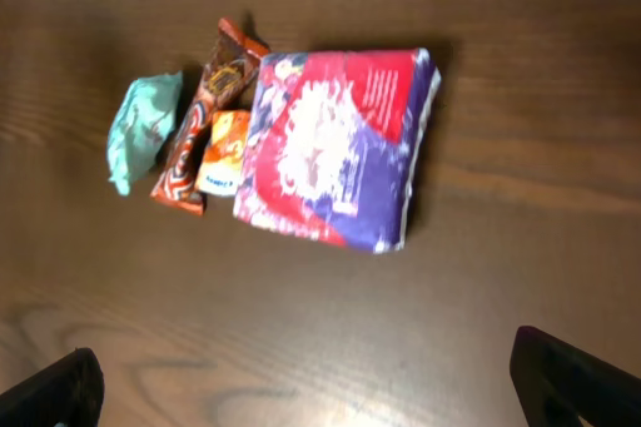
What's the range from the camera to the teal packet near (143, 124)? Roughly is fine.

approx. 37 centimeters

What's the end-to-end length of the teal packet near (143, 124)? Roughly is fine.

approx. 11 centimeters

